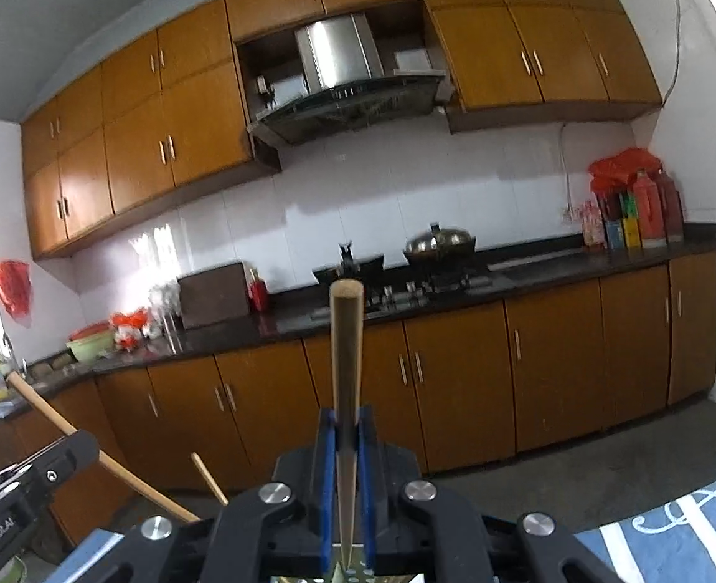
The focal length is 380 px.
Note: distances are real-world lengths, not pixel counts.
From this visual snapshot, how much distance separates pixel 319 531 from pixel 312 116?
165.5 cm

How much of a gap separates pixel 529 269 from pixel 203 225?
1.683m

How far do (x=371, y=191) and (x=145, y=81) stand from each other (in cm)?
133.5

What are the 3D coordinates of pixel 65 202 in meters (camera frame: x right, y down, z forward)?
(-1.647, -0.547, 1.669)

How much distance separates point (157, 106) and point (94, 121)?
1.500 ft

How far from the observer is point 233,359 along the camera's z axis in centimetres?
145.4

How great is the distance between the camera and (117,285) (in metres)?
2.100

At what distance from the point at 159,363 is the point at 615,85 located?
97.63 inches

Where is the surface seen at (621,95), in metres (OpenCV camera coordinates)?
(1.254, -0.966, 1.325)

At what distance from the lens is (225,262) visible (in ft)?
6.580

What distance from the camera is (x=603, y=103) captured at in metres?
1.386

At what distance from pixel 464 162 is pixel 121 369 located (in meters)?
1.952

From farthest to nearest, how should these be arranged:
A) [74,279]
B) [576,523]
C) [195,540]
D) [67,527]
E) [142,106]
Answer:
[74,279] → [142,106] → [67,527] → [576,523] → [195,540]

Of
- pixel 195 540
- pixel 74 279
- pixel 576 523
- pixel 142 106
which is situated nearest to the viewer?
pixel 195 540

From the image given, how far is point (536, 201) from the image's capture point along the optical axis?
1.793m

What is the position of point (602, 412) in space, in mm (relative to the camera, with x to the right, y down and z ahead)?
(1061, 492, 1341)

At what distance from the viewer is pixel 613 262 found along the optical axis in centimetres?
132.9

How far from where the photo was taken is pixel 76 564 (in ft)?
1.293

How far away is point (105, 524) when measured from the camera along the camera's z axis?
129.8 centimetres

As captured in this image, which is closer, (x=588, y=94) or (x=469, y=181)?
(x=588, y=94)

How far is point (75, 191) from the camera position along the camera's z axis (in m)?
1.654

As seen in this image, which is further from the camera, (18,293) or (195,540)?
(18,293)

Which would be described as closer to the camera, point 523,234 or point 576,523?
point 576,523
